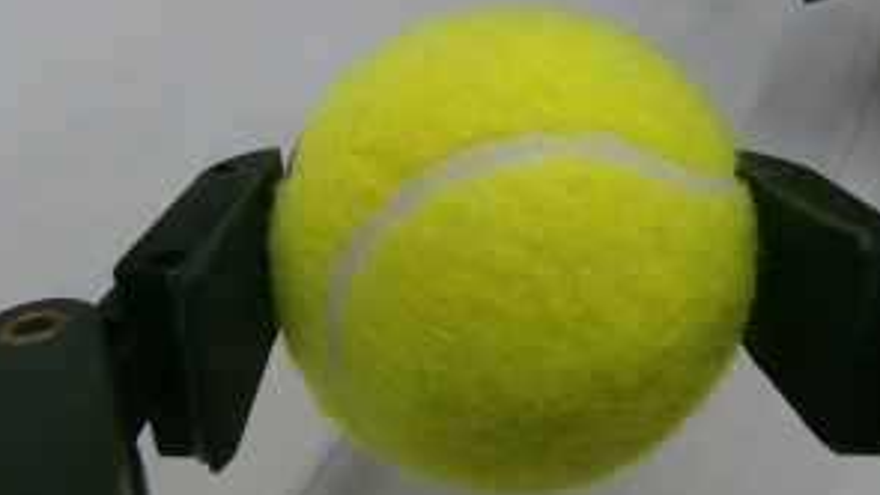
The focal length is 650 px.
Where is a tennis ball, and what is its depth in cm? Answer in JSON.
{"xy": [514, 243], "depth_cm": 7.6}
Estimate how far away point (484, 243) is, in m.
0.076
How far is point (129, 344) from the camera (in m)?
0.076
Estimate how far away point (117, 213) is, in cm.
17.3
